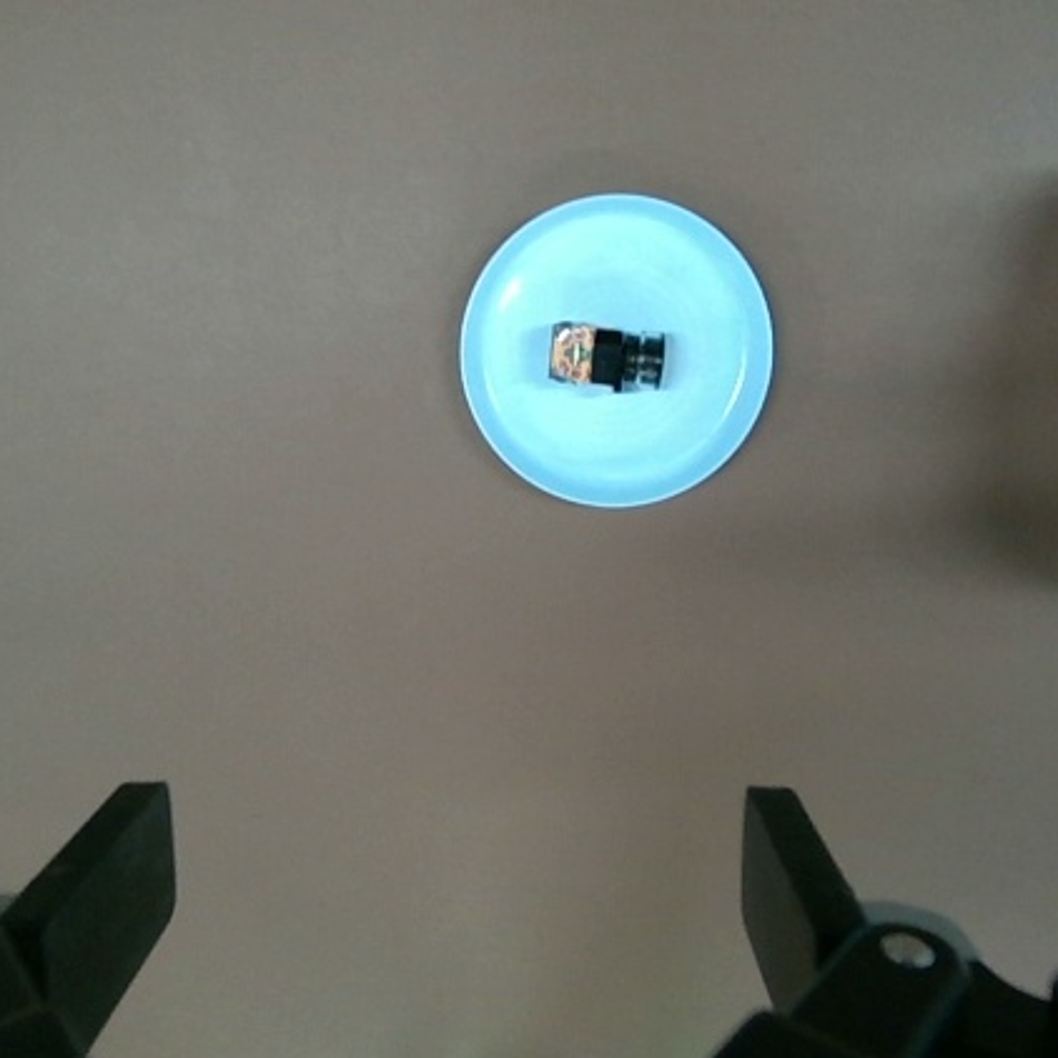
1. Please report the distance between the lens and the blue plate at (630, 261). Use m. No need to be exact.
0.58 m
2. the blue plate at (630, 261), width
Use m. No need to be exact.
0.19 m
